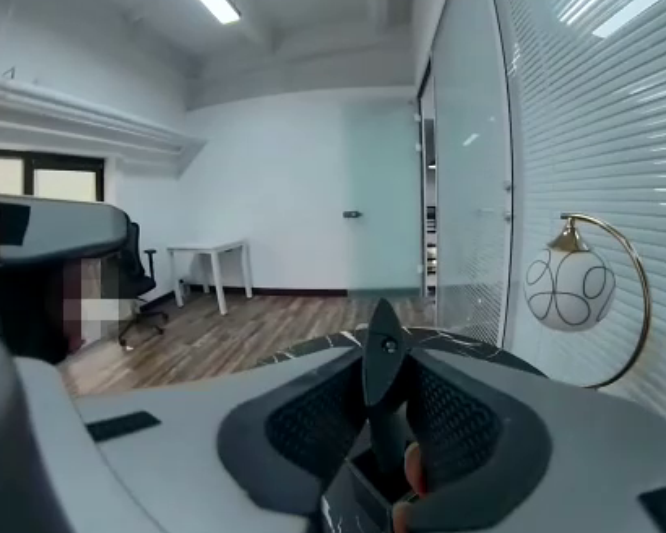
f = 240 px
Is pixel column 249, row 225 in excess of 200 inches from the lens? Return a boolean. False
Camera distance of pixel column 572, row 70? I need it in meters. 0.256 meters.
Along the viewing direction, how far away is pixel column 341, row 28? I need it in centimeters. 222.4 centimeters.
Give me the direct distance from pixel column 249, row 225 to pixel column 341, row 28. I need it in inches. 107.7 inches.
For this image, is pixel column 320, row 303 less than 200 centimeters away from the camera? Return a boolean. False
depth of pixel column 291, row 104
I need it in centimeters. 260.4 centimeters.
